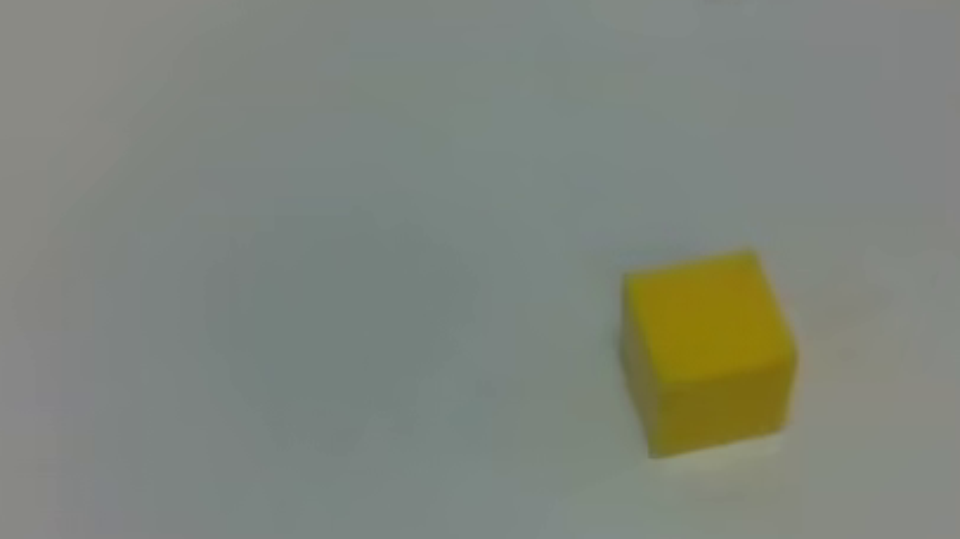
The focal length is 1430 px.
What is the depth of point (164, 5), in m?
0.527
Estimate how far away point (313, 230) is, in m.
0.453
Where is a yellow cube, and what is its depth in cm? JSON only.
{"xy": [708, 353], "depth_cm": 36.9}
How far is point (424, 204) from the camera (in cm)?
46.0
